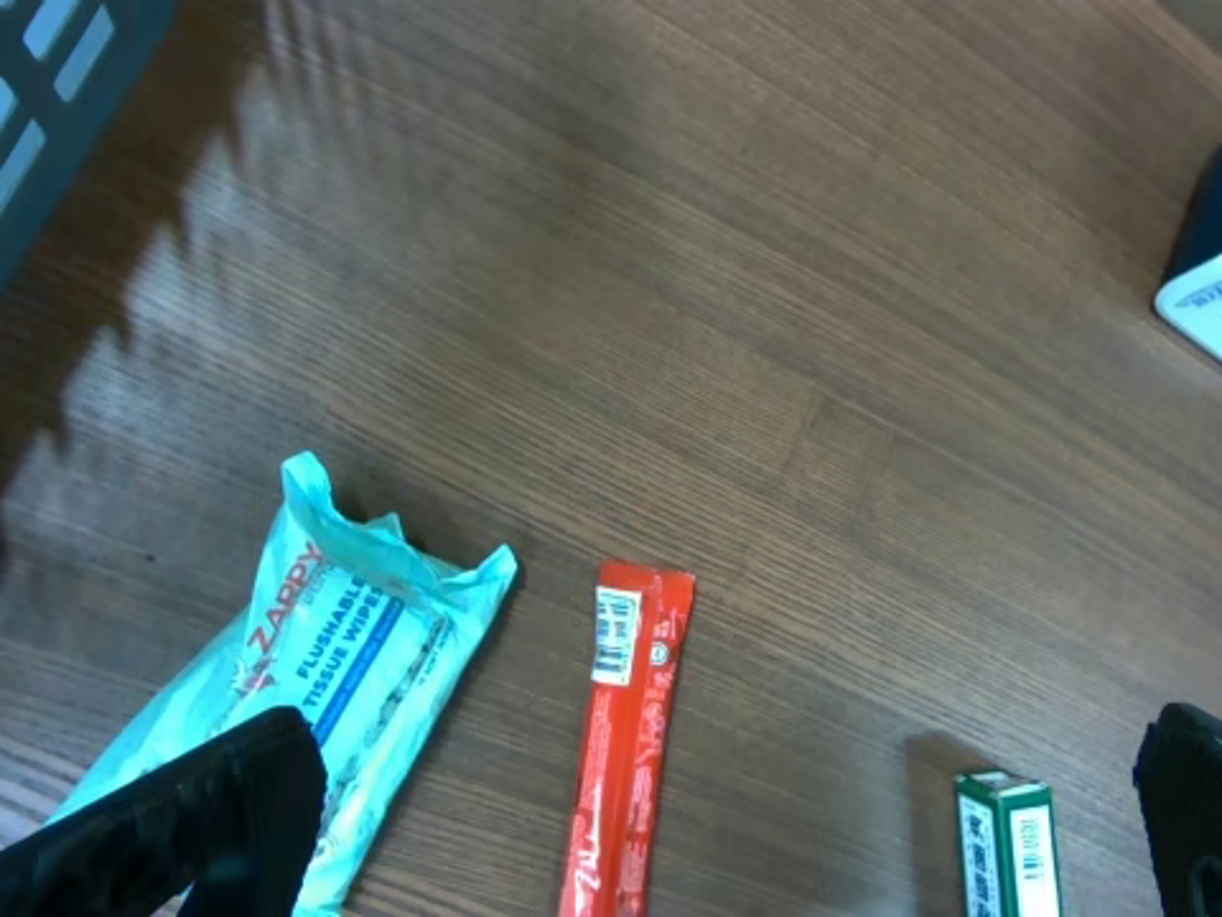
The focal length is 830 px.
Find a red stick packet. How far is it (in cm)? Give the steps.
Location: (645, 597)
Endpoints: (584, 738), (663, 747)
Apparent size = sqrt((663 - 584)^2 + (747 - 738)^2) = 80 px
True size ≈ 2.8 cm
Distance from the camera = focal length * true size / apparent size = 830 * 2.8 / 80 = 29.1 cm
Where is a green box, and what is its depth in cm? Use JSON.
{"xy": [1006, 813], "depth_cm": 30.9}
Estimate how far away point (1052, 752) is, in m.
0.357
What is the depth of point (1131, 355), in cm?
39.5
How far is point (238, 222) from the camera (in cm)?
27.2
